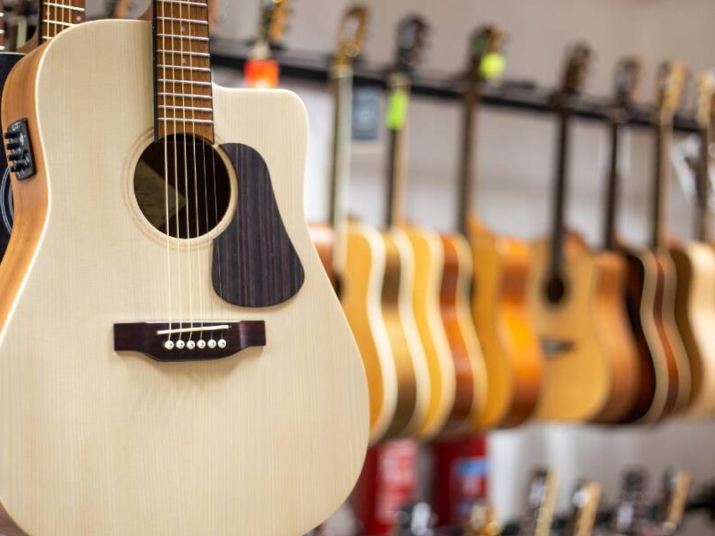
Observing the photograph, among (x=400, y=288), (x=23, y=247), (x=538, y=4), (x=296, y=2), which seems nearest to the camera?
(x=23, y=247)

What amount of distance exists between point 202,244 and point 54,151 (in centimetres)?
19

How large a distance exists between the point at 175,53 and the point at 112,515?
526mm

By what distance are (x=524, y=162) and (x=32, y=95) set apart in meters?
2.52

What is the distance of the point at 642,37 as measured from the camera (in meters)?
3.92

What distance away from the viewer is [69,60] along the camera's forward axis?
1143mm

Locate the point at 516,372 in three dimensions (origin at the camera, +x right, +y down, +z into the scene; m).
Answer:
(0.39, 0.26, 2.61)

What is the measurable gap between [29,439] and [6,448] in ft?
0.08

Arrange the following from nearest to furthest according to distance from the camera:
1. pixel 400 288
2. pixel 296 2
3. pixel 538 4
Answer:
pixel 400 288, pixel 296 2, pixel 538 4

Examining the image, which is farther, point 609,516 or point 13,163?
point 609,516

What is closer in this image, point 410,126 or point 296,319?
point 296,319

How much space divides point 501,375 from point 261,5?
106cm

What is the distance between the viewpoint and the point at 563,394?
2.81 metres

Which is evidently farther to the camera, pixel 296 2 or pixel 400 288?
pixel 296 2

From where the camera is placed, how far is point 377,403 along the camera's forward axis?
7.64ft

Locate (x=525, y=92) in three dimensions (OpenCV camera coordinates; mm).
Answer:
(494, -515, 3083)

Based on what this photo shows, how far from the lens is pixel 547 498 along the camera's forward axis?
9.67 ft

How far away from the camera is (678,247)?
121 inches

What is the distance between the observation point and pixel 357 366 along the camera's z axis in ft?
4.21

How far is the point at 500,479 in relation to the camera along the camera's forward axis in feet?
11.2

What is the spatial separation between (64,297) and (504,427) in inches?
68.4

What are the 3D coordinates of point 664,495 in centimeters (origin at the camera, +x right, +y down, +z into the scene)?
(95, 70, 325)

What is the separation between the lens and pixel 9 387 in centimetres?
106
